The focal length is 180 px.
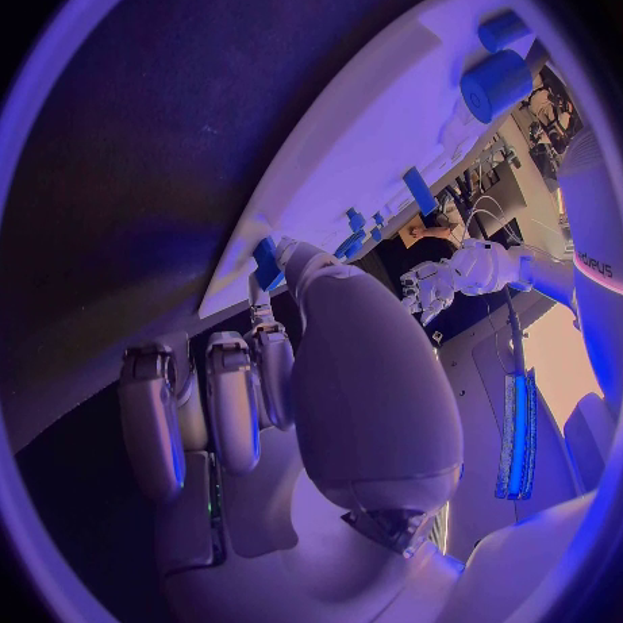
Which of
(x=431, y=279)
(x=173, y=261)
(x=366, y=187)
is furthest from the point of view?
(x=431, y=279)

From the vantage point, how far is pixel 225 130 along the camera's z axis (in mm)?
50

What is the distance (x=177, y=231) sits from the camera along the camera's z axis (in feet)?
0.23

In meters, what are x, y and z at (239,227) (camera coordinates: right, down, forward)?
(-0.042, -0.039, 0.097)

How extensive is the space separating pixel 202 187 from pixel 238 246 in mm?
48

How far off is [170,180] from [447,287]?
46.1 centimetres

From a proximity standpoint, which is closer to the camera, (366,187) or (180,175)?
(180,175)

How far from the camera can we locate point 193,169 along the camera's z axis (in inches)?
2.12

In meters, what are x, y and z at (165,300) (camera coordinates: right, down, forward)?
(-0.105, -0.007, 0.106)

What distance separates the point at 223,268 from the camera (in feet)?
0.40

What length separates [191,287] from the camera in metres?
0.12

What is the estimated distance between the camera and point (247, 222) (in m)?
0.10

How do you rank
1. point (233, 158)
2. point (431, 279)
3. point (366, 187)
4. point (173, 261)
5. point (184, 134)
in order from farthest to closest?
point (431, 279), point (366, 187), point (173, 261), point (233, 158), point (184, 134)

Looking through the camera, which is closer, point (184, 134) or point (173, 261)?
point (184, 134)

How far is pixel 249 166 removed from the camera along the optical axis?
7.2 centimetres

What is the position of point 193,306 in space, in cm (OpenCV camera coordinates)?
(-10.6, -0.4, 14.5)

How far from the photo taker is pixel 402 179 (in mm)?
155

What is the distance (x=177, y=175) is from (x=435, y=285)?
1.490ft

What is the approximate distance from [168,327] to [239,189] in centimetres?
12.6

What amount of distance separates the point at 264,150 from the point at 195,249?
0.194 feet

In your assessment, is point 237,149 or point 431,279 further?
point 431,279

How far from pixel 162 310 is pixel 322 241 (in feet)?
0.55

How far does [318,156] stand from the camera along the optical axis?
2.63 inches
